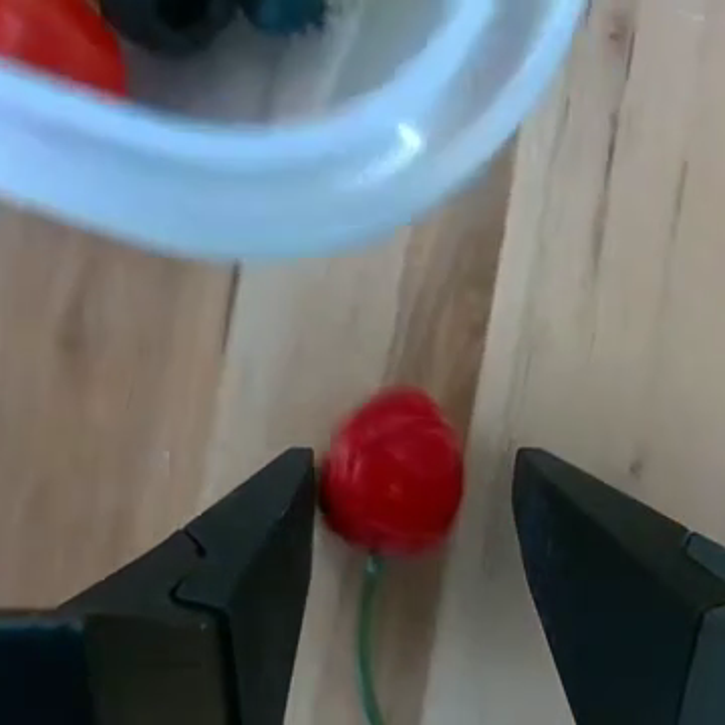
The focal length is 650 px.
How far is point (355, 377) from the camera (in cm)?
11.4
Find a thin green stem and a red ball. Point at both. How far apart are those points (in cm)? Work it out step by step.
Thin green stem: pixel (373, 570), depth ~ 11.1 cm
Red ball: pixel (391, 470), depth ~ 10.3 cm
Gap in the image plane ~ 1.9 cm
Depth gap = 11.1 - 10.3 = 0.8 cm
Straight-line distance = sqrt(gap in the image plane**2 + depth gap**2) = sqrt(1.9**2 + 0.8**2) = 2.1 cm
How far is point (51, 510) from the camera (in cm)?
10.9
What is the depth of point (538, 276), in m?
0.118
